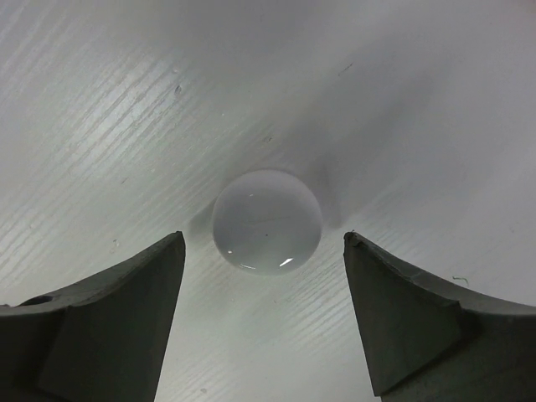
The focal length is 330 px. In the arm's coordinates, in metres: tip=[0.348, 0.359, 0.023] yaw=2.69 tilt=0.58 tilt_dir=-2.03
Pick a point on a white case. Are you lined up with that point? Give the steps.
White case: pixel (266, 221)
Where the gripper would land: (263, 238)
Error right in the image ≈ 0.001 m
Error up in the image ≈ 0.011 m
Image right, in the arm's axes = (cos(yaw), sin(yaw)) = (cos(2.69), sin(2.69)) = (-0.900, 0.436)
Image up, in the arm's axes = (-sin(yaw), cos(yaw)) = (-0.436, -0.900)
Move = error right · image right + error up · image up = 0.001 · (-0.900, 0.436) + 0.011 · (-0.436, -0.900) = (-0.006, -0.009) m
Goal = tip + move = (0.348, 0.359) + (-0.006, -0.009) = (0.342, 0.350) m
Length of the move = √((-0.006)² + (-0.009)²) = 0.011 m
Lined up (within 0.02 m)? 0.011 < 0.02, so yes
